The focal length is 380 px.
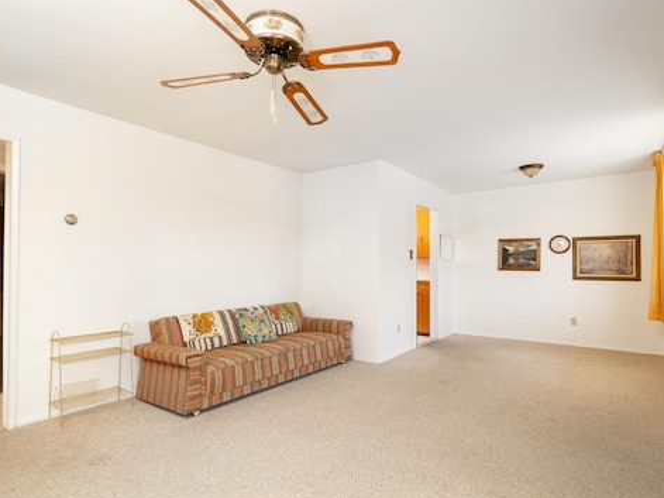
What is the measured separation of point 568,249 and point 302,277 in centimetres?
425

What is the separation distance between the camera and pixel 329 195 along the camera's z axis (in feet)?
18.0

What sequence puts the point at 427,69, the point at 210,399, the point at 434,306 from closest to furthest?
the point at 427,69 < the point at 210,399 < the point at 434,306

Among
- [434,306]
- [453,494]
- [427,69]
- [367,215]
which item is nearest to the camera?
[453,494]

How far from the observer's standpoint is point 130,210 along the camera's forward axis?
383cm

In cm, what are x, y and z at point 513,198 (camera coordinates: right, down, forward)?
(317, -88, 655)

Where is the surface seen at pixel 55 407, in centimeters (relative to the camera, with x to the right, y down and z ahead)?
(-226, 130, 324)

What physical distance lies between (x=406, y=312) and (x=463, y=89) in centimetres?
340

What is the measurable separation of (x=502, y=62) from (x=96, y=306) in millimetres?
3863

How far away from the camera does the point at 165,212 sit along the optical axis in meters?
4.10

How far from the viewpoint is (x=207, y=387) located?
10.8 feet

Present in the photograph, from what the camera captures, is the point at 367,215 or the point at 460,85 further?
the point at 367,215

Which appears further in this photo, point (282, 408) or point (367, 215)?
point (367, 215)

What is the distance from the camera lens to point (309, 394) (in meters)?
3.78

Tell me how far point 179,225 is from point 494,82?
332 centimetres

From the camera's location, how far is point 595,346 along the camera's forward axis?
5713 millimetres

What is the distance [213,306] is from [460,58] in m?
3.57

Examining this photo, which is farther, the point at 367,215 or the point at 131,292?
the point at 367,215

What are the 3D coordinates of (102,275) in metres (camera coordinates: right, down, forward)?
(-2.10, 0.25, 3.62)

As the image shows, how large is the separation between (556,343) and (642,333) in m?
1.14

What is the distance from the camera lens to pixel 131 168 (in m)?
3.86

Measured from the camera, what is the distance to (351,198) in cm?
524

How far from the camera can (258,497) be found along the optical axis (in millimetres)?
2090
